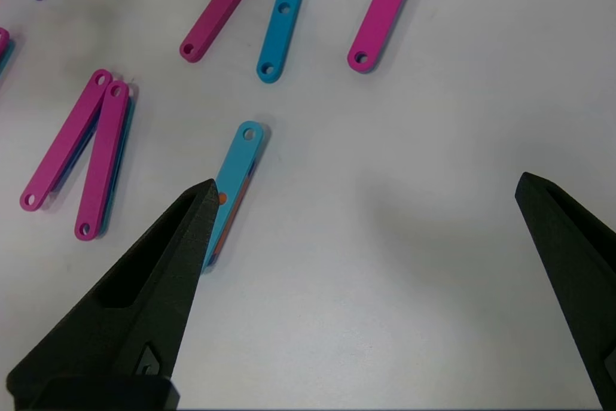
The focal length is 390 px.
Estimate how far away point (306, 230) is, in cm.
27.0
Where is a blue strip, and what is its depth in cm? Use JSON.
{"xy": [285, 10], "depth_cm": 30.4}
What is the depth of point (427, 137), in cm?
26.5
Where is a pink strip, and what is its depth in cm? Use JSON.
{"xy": [57, 158], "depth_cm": 31.1}
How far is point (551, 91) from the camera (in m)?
0.253
